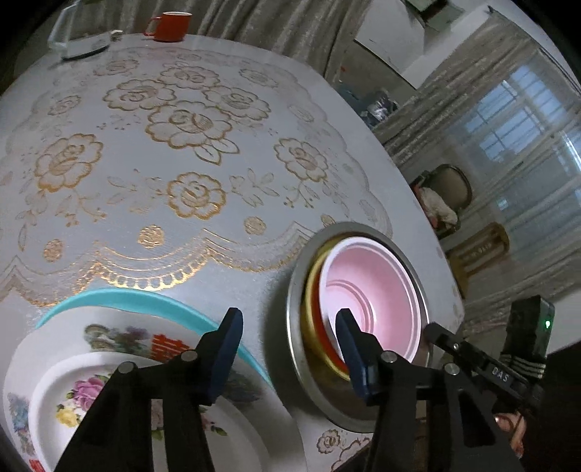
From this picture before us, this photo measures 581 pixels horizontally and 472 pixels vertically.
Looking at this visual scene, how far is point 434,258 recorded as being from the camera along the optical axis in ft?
1.271

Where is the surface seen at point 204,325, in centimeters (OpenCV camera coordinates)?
(-5.5, 4.7, 13.5)

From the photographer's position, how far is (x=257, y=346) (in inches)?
6.32

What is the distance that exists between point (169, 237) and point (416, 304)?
22.7 cm

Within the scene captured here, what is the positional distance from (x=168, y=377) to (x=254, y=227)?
0.160 meters

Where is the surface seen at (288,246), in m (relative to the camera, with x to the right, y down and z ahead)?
(0.000, -0.007, 0.215)

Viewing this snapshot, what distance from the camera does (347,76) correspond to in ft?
5.705

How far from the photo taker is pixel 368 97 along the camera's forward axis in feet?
6.705

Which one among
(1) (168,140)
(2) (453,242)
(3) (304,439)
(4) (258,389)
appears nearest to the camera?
(4) (258,389)

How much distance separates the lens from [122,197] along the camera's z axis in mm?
150

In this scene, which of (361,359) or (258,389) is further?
(258,389)

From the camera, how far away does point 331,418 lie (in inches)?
4.20

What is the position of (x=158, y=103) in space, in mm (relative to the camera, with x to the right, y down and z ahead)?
(-175, -202, 211)

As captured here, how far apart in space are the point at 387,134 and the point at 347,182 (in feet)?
7.566

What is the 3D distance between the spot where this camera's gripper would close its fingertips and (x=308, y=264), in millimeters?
35

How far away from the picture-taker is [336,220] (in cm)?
26.8

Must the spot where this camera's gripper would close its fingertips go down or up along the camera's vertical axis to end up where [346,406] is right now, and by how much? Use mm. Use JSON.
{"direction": "down", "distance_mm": 64}

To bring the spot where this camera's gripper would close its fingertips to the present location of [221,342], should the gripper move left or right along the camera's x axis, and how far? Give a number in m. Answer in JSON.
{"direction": "left", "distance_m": 0.027}

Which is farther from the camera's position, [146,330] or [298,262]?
[298,262]

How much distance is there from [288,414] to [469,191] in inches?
89.79

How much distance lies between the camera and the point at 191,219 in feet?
0.580

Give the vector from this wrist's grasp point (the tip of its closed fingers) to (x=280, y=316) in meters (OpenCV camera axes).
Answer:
(-0.007, 0.017, 0.050)

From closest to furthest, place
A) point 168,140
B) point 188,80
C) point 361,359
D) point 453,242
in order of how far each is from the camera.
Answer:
point 361,359
point 168,140
point 188,80
point 453,242

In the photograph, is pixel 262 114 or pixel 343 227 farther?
pixel 262 114

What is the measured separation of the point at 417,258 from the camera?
1.127 feet

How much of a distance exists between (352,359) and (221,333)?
5.6 cm

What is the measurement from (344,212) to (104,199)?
274mm
